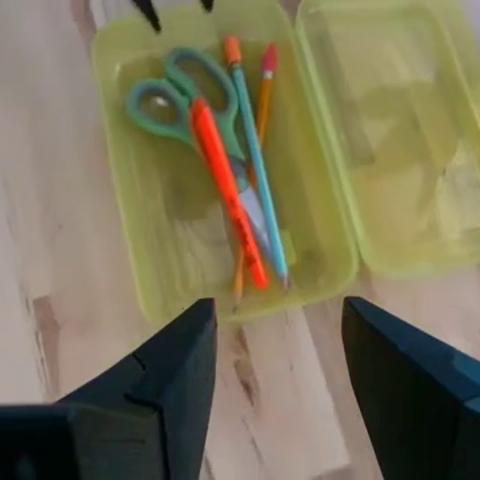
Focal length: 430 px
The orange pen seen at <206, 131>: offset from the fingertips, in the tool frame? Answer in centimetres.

Move the gripper 3.7 centimetres to the left, 2.2 centimetres up and 20.8 centimetres forward.

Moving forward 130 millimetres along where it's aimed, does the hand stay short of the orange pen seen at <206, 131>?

yes

